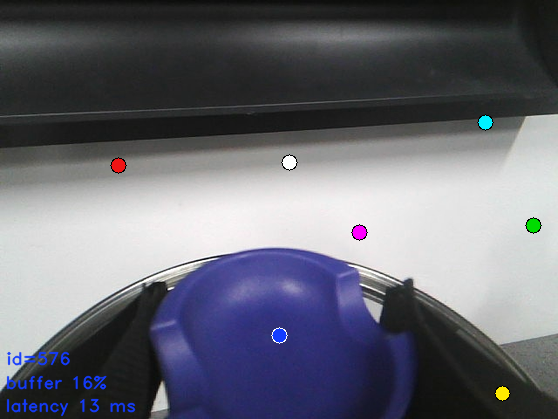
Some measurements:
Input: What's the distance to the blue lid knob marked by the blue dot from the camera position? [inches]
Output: 4
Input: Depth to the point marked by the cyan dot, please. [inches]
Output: 18
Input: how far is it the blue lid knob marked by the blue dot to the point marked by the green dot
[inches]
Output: 19
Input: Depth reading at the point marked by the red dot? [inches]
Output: 15
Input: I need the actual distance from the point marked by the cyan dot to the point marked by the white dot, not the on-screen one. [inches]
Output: 8
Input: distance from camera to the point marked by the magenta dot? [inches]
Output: 18
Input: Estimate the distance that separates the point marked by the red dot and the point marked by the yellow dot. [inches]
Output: 14
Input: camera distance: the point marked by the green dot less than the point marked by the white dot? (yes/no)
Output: No
